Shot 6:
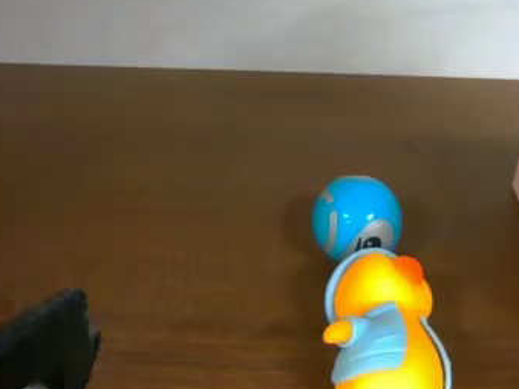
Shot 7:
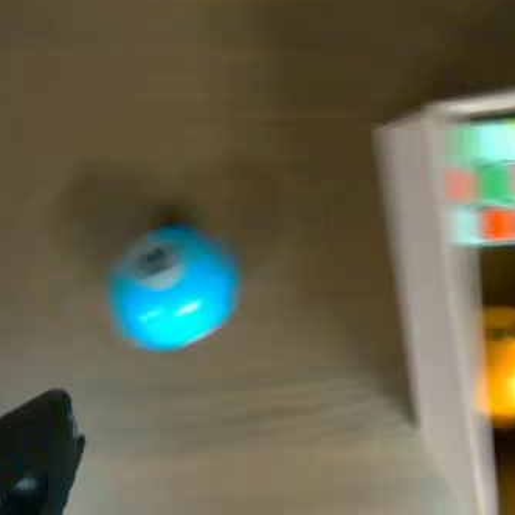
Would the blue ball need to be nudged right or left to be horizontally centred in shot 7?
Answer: right
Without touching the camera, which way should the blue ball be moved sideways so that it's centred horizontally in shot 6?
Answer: left
